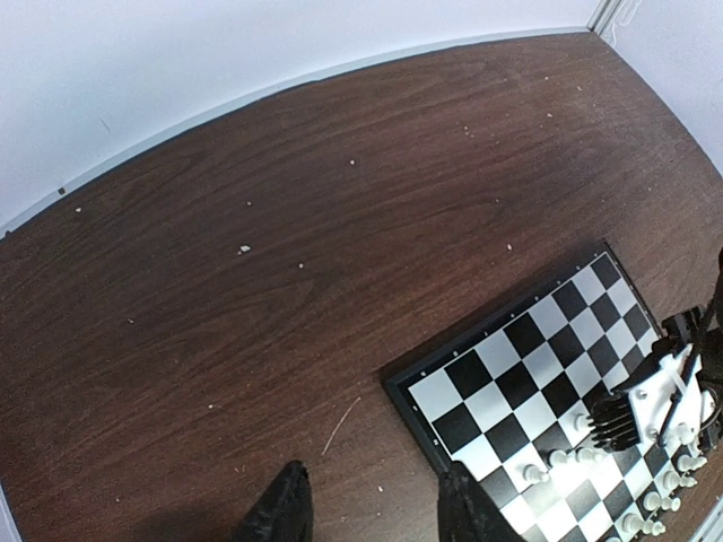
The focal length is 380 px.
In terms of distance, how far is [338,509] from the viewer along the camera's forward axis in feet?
0.867

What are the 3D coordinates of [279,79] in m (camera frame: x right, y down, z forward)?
(-0.112, -0.245, 0.408)

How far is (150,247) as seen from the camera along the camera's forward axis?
32.3 centimetres

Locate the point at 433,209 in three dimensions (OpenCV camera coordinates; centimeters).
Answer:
(6.0, -7.1, 36.3)

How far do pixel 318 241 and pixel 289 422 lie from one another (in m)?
0.160

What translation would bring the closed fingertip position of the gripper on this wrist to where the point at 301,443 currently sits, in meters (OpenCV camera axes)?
(-0.057, 0.075, 0.188)

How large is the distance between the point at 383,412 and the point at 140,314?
231 millimetres

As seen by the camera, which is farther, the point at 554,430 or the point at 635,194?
the point at 635,194

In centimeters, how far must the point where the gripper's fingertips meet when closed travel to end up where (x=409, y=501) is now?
21.8

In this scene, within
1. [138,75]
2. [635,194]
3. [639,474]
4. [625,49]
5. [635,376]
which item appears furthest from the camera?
[625,49]

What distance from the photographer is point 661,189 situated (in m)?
0.419

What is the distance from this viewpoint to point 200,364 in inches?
11.53

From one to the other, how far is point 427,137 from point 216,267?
0.847 feet

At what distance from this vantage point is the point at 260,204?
34.8cm

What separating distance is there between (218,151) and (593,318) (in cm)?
41.5

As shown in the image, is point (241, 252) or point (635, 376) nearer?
point (635, 376)

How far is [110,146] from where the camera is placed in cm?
34.8

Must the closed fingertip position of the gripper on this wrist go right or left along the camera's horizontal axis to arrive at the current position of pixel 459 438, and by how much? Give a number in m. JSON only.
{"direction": "right", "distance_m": 0.068}

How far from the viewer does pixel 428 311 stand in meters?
0.328

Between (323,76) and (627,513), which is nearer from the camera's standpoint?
(627,513)

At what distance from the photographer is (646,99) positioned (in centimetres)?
49.4

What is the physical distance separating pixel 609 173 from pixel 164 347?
538 millimetres

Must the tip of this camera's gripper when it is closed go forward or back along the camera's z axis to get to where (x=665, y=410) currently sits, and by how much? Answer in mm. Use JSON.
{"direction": "forward", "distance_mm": 81}

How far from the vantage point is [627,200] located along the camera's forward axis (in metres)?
0.400

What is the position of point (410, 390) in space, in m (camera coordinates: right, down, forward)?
(0.030, 0.084, 0.287)

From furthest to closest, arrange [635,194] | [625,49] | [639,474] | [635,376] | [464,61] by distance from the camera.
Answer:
[625,49] → [464,61] → [635,194] → [639,474] → [635,376]

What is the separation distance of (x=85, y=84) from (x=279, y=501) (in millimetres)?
410
